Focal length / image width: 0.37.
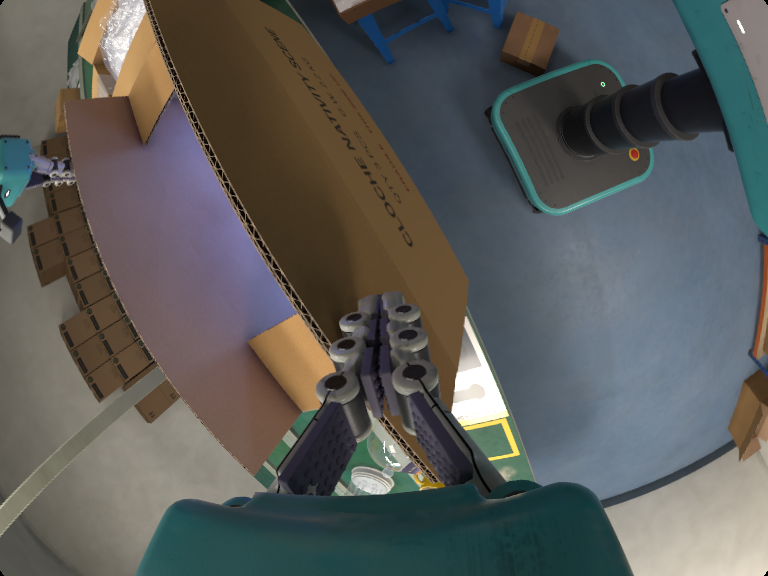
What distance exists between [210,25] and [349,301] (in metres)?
0.285

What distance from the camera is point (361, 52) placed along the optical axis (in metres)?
0.996

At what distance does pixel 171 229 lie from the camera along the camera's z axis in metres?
0.319

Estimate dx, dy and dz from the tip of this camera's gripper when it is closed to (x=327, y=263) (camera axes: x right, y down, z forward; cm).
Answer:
(-3.4, -3.4, 2.3)

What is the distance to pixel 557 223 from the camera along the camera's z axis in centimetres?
105.5

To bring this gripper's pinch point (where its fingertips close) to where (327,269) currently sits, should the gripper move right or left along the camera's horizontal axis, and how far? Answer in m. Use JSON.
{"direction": "left", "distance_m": 0.033}

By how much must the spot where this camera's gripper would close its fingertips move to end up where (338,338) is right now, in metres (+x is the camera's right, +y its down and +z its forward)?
(-0.024, 0.008, 0.002)

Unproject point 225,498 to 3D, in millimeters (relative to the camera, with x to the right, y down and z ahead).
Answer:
(-2049, 2722, 2612)

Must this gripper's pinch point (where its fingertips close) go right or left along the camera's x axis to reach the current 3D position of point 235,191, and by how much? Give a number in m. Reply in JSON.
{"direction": "left", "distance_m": 0.075}

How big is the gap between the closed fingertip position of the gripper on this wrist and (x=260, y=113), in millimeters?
175

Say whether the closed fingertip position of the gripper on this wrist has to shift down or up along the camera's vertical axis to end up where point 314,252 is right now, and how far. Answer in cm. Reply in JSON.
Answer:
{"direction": "up", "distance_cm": 4.0}

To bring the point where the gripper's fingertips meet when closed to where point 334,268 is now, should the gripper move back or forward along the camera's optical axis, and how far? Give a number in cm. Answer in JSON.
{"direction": "forward", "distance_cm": 2.7}

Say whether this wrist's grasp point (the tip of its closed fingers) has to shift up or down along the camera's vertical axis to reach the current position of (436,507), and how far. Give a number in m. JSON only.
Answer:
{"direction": "down", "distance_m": 0.016}

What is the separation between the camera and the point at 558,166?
777mm

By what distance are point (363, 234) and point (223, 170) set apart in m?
0.129

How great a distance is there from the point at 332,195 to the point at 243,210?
9.8 cm

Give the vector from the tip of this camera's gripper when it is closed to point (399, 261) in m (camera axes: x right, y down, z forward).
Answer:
(0.015, -0.045, 0.125)

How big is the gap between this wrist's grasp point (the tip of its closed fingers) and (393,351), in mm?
45

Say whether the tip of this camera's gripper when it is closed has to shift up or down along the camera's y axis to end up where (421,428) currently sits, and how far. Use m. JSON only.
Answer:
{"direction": "down", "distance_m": 0.021}

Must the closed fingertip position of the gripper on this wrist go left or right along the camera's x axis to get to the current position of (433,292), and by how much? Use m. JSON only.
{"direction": "right", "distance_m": 0.056}
